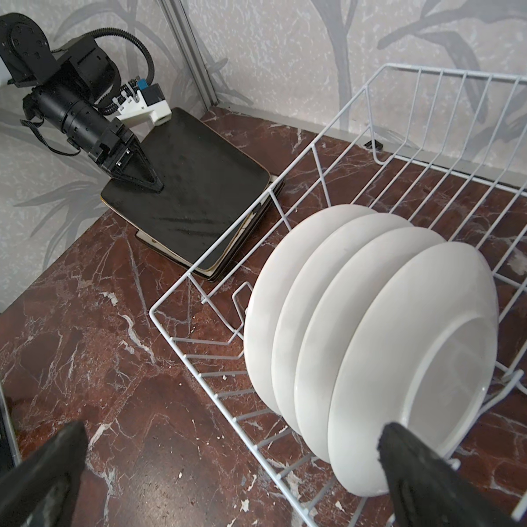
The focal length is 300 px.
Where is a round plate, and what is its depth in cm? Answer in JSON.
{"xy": [416, 370], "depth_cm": 19.0}
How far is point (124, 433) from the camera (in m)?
0.397
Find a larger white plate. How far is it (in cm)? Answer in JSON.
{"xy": [287, 258], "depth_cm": 22.7}
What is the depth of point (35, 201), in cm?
65.0
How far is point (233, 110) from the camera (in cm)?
73.7
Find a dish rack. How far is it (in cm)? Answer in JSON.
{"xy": [445, 180], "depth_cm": 42.0}
